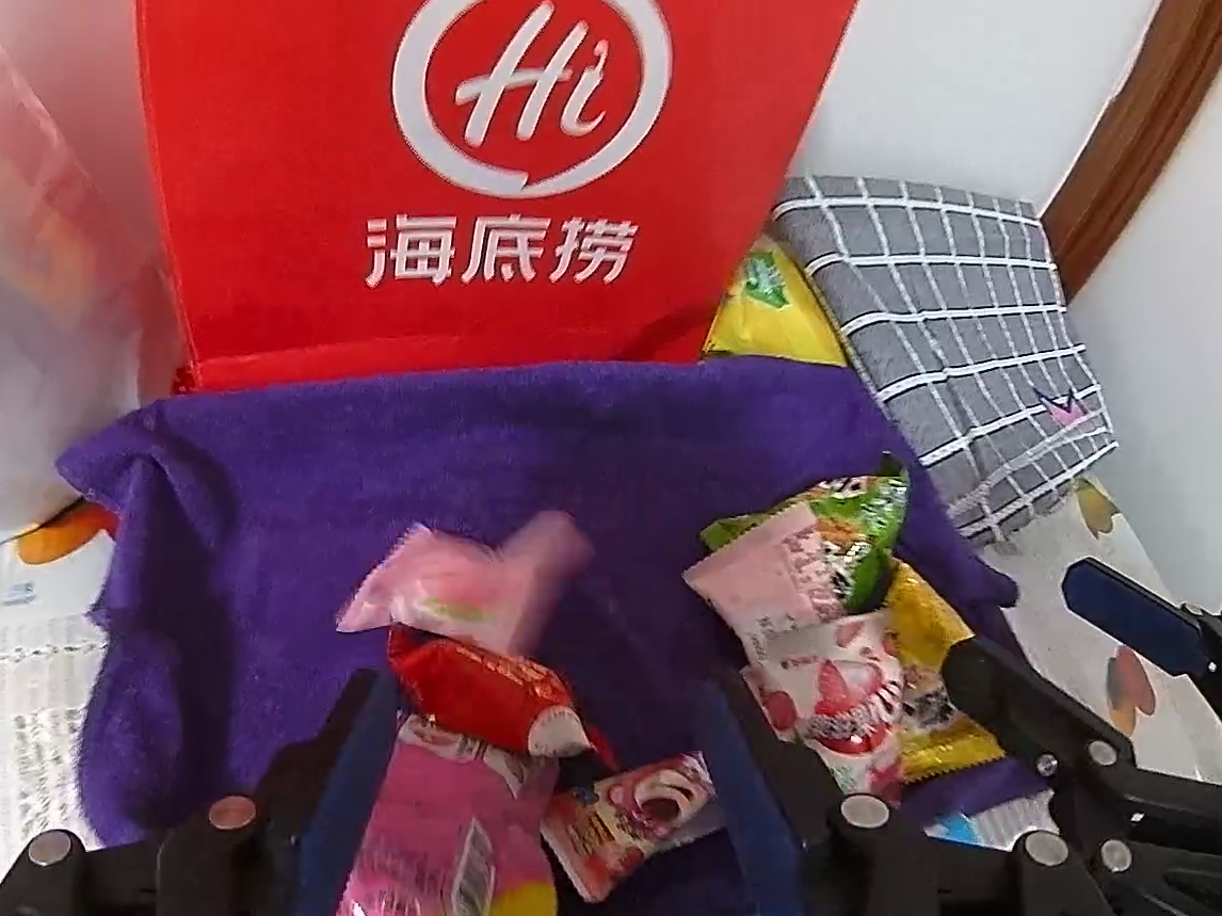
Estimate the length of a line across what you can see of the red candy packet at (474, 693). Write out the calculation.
Real size ~ 5.3 cm
Endpoints: (392, 669), (583, 725)
Apparent size = sqrt((583 - 392)**2 + (725 - 669)**2) = 199 px
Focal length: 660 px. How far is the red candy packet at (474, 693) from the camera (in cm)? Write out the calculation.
Distance = focal length * real size / apparent size = 660 * 5.3 / 199 = 17.6 cm
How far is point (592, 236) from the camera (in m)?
0.219
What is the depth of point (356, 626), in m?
0.215
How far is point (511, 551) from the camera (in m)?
0.234
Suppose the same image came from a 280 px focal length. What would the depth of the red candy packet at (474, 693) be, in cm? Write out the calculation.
Distance = focal length * real size / apparent size = 280 * 5.3 / 199 = 7.5 cm
